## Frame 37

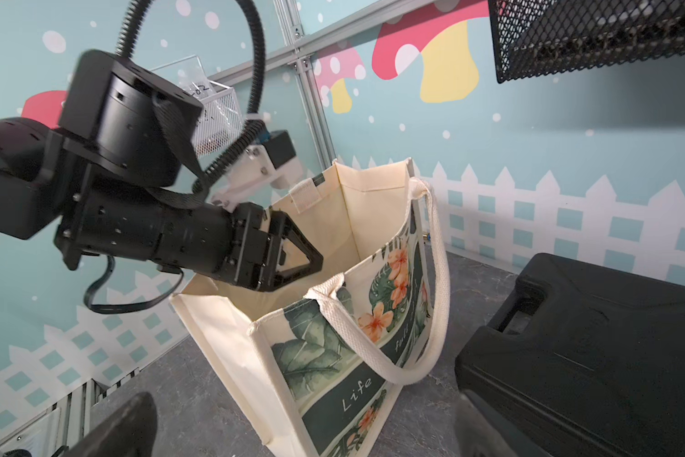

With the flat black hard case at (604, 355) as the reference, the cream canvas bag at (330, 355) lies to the left in the picture.
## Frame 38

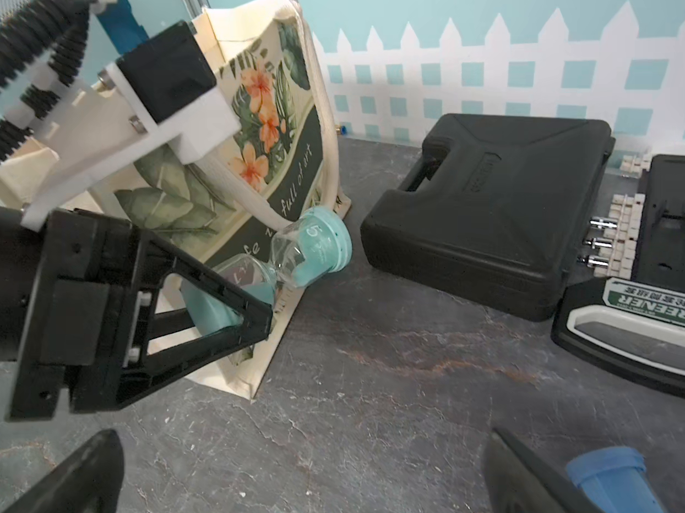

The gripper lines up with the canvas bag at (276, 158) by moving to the left.
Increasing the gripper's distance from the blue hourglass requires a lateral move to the left.
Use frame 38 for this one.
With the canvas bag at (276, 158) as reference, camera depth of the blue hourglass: closer.
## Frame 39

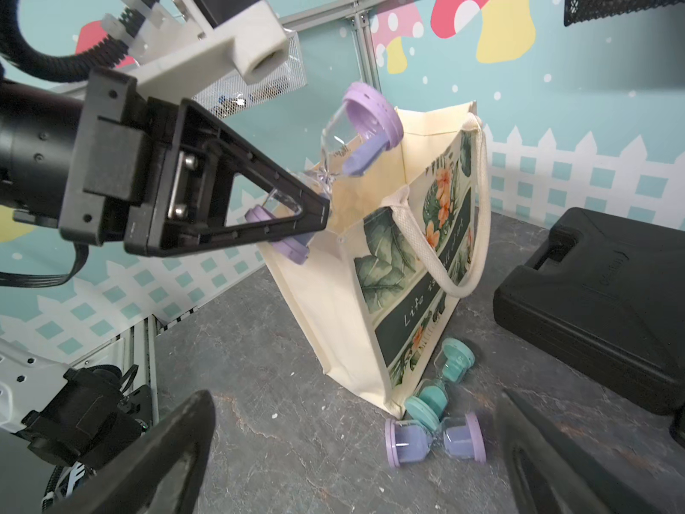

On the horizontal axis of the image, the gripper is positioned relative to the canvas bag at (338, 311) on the right.
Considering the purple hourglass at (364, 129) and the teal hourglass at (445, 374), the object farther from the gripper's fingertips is the teal hourglass.
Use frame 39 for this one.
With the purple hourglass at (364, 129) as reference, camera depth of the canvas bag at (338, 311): farther.
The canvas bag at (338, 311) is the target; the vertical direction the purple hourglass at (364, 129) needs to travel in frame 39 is down.
